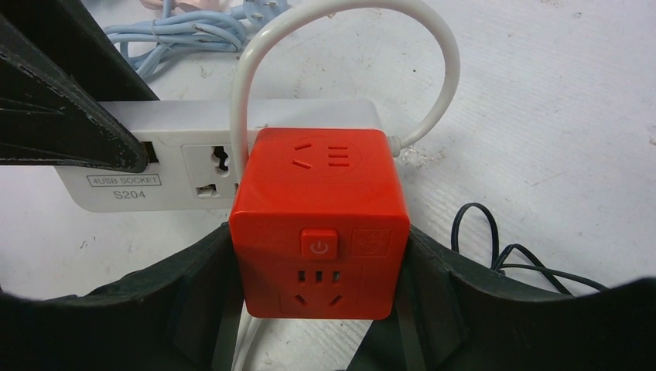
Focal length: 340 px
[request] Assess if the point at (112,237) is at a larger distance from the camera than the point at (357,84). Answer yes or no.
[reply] yes
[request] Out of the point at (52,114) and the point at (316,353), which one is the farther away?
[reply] The point at (316,353) is the farther one.
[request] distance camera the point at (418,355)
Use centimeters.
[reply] The point at (418,355) sits about 10.2 cm away.
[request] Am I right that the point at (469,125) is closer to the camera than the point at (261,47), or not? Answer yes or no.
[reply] no
